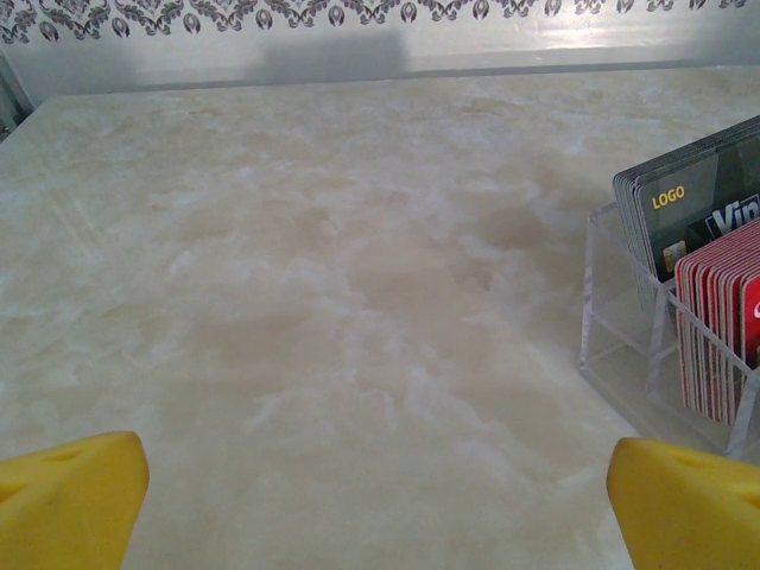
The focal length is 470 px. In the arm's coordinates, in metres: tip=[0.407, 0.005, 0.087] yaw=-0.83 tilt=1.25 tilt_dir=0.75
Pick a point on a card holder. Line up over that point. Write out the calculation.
Card holder: at (629, 361)
Going straight down, the gripper lands at: (377, 567)
Offset right in the picture ≈ 0.105 m
Offset up in the picture ≈ 0.075 m
Picture right, in the arm's axes = (cos(yaw), sin(yaw)) = (cos(-0.83), sin(-0.83)) = (0.675, -0.738)
Picture up, in the arm's axes = (-sin(yaw), cos(yaw)) = (0.738, 0.675)
Move = offset right × picture right + offset up × picture up = 0.105 × (0.675, -0.738) + 0.075 × (0.738, 0.675) = (0.126, -0.027) m
Goal = tip + move = (0.407, 0.005) + (0.126, -0.027) = (0.533, -0.022) m
Length of the move = √(0.126² + (-0.027)²) = 0.129 m
Already lined up (within 0.02 m)? 0.129 ≥ 0.02, so no
